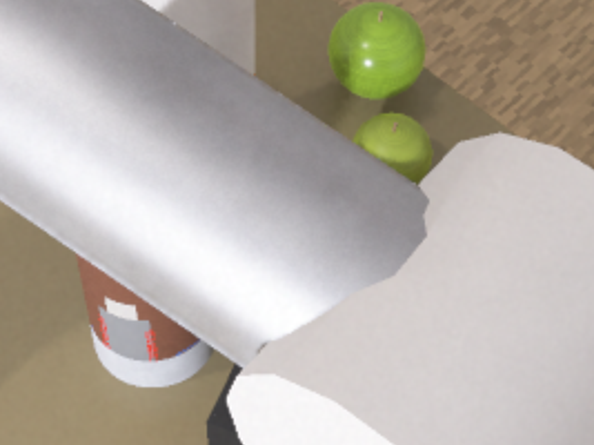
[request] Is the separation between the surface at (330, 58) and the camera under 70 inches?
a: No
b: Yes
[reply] b
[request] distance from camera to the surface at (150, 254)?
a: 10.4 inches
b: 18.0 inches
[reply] b
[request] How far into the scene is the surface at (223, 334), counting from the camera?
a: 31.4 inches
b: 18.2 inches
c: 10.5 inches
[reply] b
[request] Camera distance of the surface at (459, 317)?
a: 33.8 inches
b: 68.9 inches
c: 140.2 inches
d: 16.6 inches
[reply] d
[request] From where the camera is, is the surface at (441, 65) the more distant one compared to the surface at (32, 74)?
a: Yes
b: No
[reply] a
